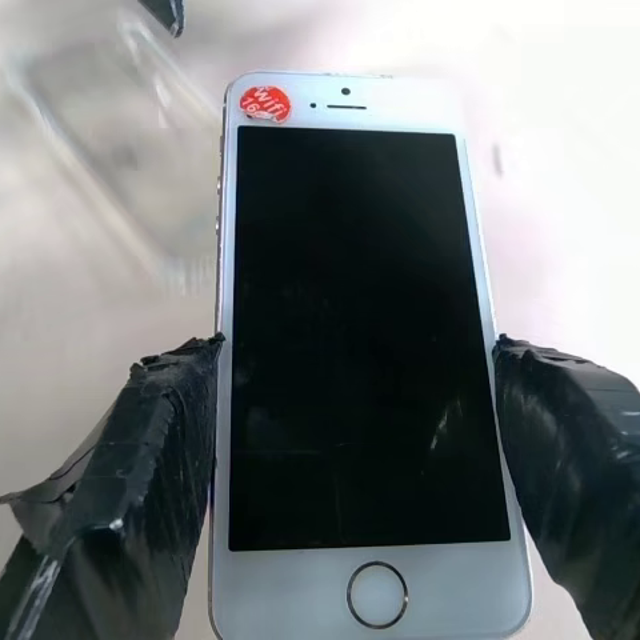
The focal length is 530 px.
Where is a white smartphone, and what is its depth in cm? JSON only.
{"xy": [360, 347], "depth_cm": 10.0}
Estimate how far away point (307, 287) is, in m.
0.104
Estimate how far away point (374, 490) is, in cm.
9.0
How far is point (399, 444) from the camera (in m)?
0.093
